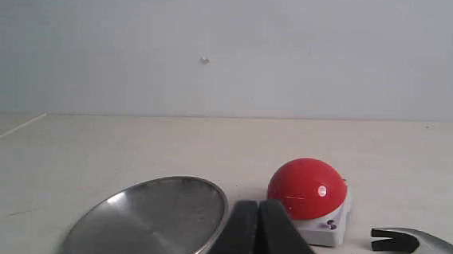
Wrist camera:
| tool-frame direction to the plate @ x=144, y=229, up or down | down |
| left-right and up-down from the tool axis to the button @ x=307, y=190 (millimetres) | right 57, down 137 |
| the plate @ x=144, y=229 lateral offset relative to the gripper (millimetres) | left 132 |
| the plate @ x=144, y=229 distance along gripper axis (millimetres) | 307 |
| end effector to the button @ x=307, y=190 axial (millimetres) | 255 |
